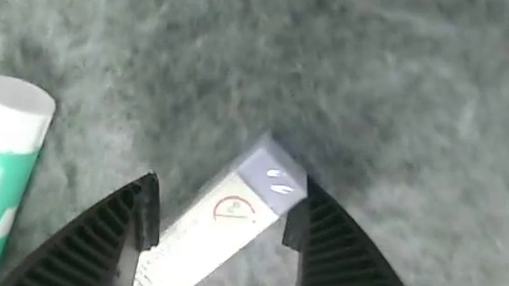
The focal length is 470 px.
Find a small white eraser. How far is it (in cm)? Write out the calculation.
Position in the image: (205, 241)
Endpoints: (185, 210), (226, 260)
Apparent size = sqrt((226 - 185)**2 + (260 - 210)**2) = 65 px
True size ~ 1.7 cm
Depth = focal length * true size / apparent size = 470 * 1.7 / 65 = 12.3 cm
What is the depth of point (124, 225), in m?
0.108
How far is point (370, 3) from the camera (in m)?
0.110
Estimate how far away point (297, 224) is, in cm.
11.6
